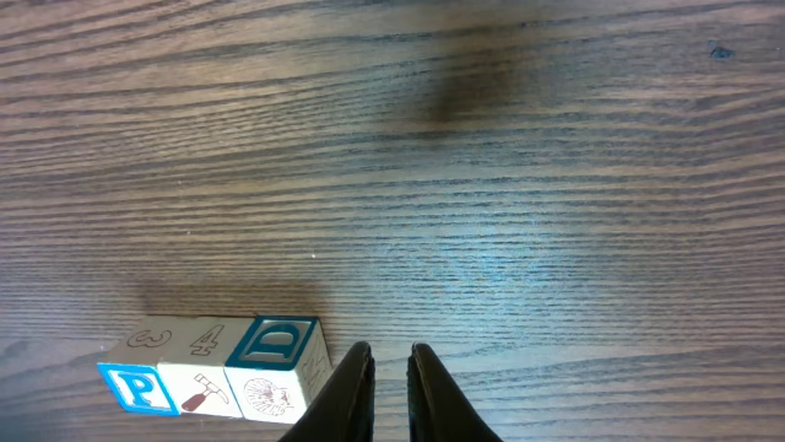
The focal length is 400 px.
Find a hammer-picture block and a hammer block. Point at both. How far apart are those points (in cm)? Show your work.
Hammer-picture block: at (233, 367), depth ≈ 15.0 cm
Hammer block: at (194, 357), depth ≈ 15.8 cm
Difference in the image plane ≈ 1.9 cm
Depth difference = 15.8 - 15.0 = 0.8 cm
Distance = sqrt(difference in the image plane^2 + depth difference^2) = sqrt(1.9^2 + 0.8^2) = 2.1 cm
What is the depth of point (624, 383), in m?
0.16
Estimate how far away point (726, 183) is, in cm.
11.7
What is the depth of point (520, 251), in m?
0.14
